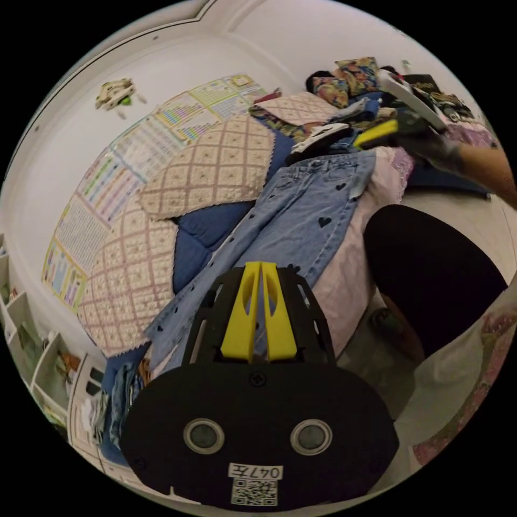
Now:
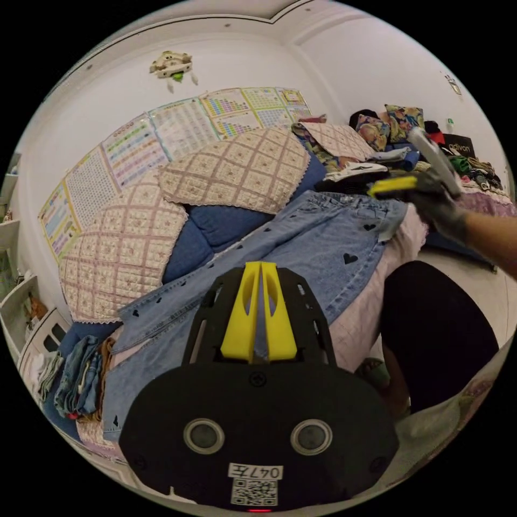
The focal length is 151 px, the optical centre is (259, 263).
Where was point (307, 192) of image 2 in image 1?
[280, 169]
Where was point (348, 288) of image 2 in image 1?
[325, 248]
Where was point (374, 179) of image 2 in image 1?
[337, 139]
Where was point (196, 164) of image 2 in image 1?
[169, 178]
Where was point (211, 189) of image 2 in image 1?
[190, 196]
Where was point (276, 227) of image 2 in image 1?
[258, 211]
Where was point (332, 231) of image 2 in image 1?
[307, 201]
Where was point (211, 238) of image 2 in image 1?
[204, 239]
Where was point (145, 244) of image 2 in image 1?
[148, 265]
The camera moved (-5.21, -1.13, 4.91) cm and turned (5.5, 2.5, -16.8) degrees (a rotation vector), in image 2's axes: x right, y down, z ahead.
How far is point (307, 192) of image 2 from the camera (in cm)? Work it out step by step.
Match in image 1: (280, 169)
Lens distortion: too large to triangulate
Depth ≈ 86.0 cm
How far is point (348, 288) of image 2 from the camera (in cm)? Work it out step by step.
Match in image 1: (325, 248)
Lens distortion: too large to triangulate
Depth ≈ 29.2 cm
